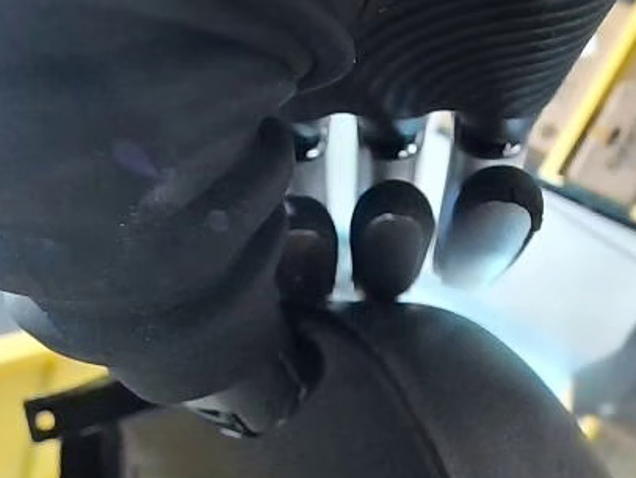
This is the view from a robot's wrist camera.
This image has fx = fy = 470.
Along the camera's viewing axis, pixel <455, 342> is 10 cm out.
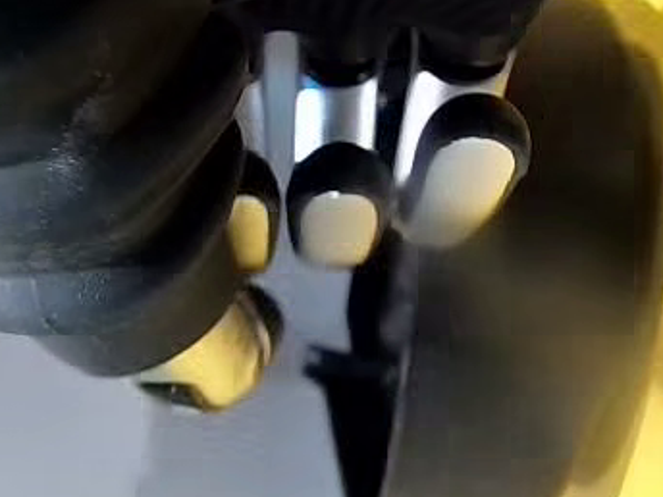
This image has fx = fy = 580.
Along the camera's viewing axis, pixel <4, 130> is 5 cm out.
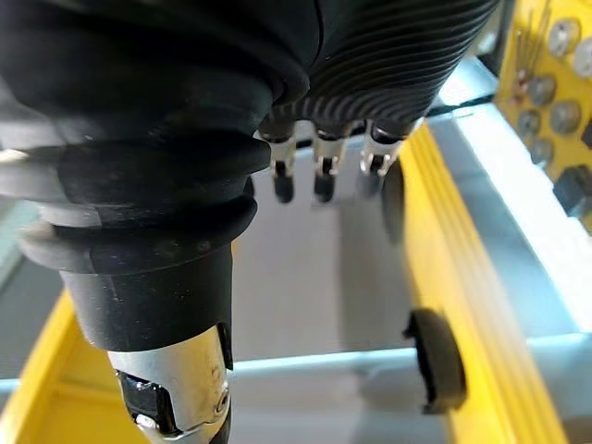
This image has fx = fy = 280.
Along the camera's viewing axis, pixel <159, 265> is 7 cm out.
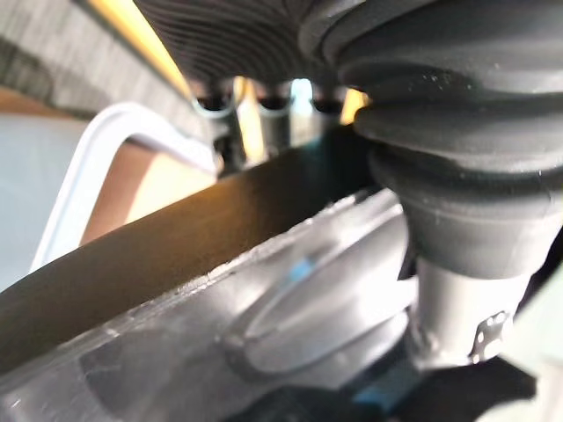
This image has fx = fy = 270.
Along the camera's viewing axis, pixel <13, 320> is 7 cm out.
